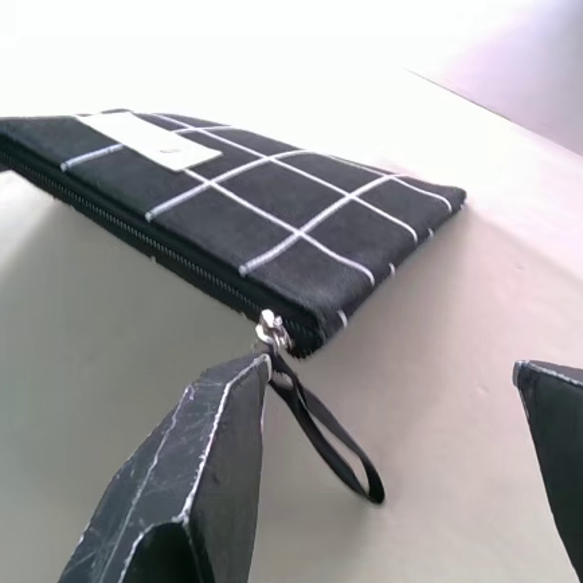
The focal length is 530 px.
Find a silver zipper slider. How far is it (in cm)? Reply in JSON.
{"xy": [272, 332], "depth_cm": 12.5}
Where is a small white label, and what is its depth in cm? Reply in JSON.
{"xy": [167, 148], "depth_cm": 19.7}
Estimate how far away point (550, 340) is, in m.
0.181
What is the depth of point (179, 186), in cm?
17.0
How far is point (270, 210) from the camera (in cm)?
17.3
